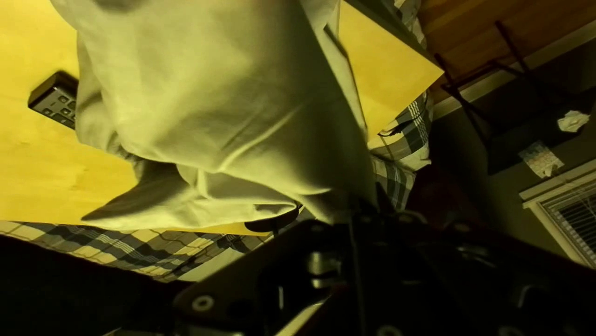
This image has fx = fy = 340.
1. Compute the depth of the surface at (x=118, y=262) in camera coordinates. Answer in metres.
That's 1.512 metres.
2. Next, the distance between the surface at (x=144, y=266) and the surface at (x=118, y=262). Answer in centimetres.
Somewhere around 11.9 centimetres.
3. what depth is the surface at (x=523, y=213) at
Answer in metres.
Roughly 1.627 metres from the viewpoint.
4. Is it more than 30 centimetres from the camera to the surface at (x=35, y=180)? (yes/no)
yes
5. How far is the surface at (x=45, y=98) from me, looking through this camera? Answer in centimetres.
Close to 37.2 centimetres.
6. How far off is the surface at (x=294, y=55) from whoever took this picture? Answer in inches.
It's 6.2 inches away.
